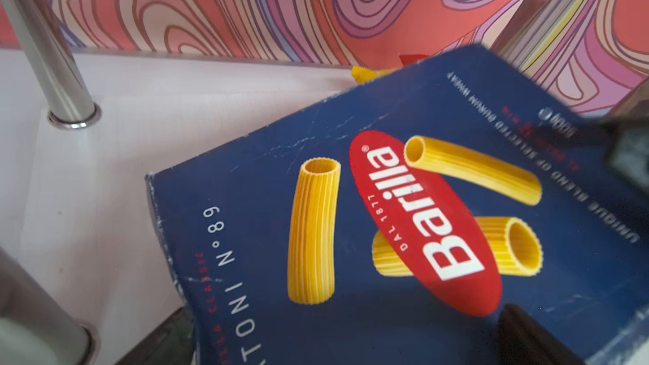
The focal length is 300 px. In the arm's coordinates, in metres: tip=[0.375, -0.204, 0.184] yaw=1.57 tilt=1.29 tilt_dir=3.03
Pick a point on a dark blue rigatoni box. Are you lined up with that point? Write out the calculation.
Dark blue rigatoni box: pixel (346, 320)
Where the gripper would land if lowered straight down: (332, 337)
Offset right in the picture ~ 0.004 m
Offset up in the picture ~ 0.005 m
Picture right, in the arm's axes = (cos(yaw), sin(yaw)) = (cos(1.57), sin(1.57)) = (0.001, 1.000)
Picture up, in the arm's axes = (-sin(yaw), cos(yaw)) = (-1.000, 0.001)
Move = offset right * picture right + offset up * picture up = 0.004 * (0.001, 1.000) + 0.005 * (-1.000, 0.001) = (-0.005, 0.004) m
New position = tip + move = (0.375, -0.204) + (-0.005, 0.004) = (0.370, -0.200) m
Length of the move = sqrt((-0.005)**2 + 0.004**2) = 0.006 m
Lined up (within 0.02 m)? 0.006 < 0.02, so yes
